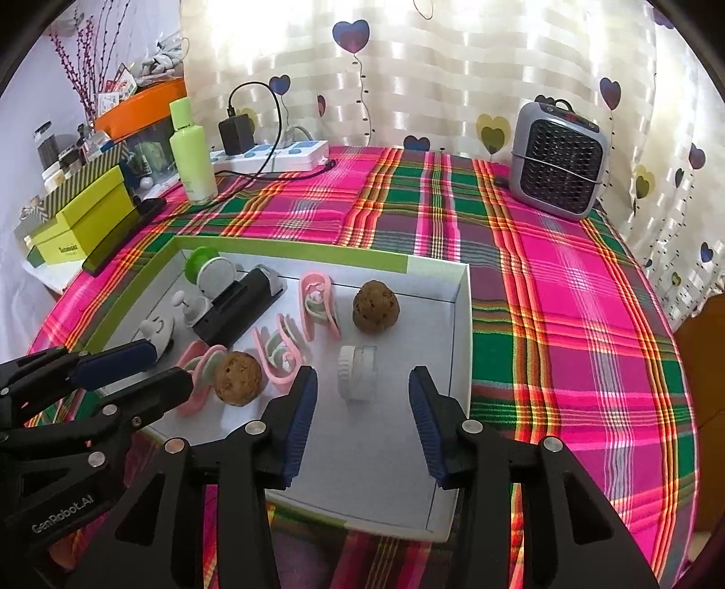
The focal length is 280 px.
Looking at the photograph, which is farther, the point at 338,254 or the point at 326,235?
the point at 326,235

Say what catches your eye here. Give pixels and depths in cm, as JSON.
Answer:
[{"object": "small white jar", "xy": [358, 372], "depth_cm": 13.6}]

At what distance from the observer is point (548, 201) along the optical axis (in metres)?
0.255

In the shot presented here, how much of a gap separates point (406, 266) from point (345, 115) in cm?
39.3

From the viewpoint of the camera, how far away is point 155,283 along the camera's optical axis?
0.620ft

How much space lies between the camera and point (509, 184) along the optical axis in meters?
0.288

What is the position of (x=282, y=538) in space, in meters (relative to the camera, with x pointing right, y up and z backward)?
(-0.037, -0.111, -0.093)

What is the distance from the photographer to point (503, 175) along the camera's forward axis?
1.124 feet

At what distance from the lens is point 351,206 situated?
0.902 feet

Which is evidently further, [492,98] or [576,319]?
[492,98]

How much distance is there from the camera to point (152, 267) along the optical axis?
18.4cm

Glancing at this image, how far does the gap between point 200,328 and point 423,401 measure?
0.449ft

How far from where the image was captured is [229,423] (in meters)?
0.132

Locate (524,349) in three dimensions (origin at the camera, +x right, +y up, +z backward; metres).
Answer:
(0.105, -0.029, -0.155)

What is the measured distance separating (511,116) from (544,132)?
186 millimetres

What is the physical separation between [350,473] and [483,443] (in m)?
0.075

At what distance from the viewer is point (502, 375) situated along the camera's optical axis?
0.146 meters

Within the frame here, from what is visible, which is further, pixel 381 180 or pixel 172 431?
pixel 381 180
